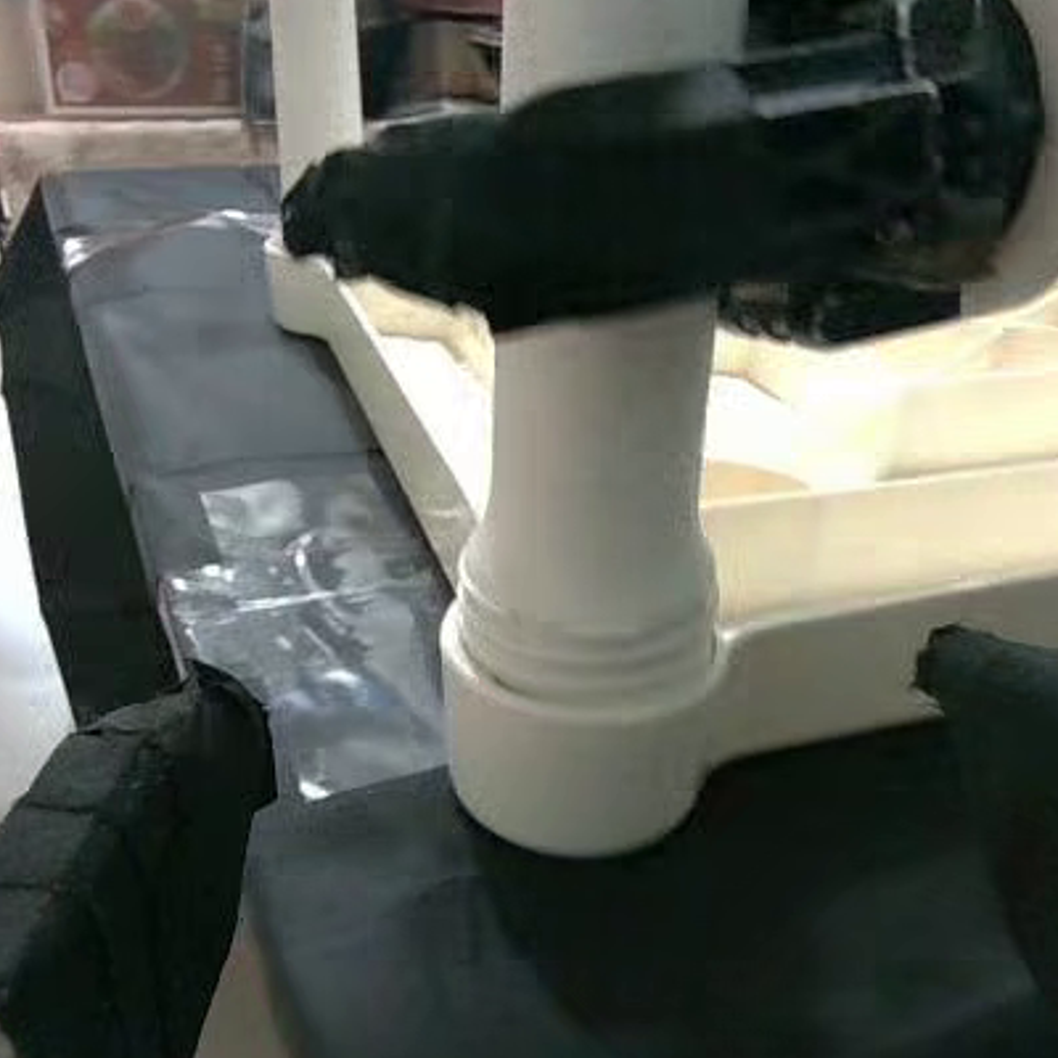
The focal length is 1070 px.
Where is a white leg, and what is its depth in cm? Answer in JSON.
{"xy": [580, 657], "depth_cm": 18.9}
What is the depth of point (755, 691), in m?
0.22
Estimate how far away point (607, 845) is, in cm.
20.5
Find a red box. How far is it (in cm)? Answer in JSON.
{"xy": [141, 17], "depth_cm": 100.8}
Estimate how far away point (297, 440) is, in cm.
37.0
